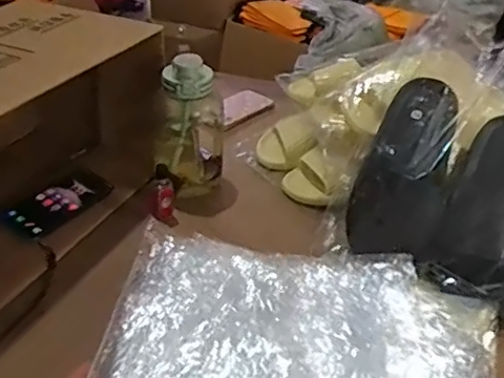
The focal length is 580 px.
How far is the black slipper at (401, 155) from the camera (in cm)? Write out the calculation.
Edges: (436, 78), (378, 253)
Real span parallel to the image plane ≈ 24.4 cm
Apparent span = √((436 - 378)² + (253 - 78)²) = 184 px
Distance = focal length · real span / apparent span = 580 · 24.4 / 184 = 76.9 cm
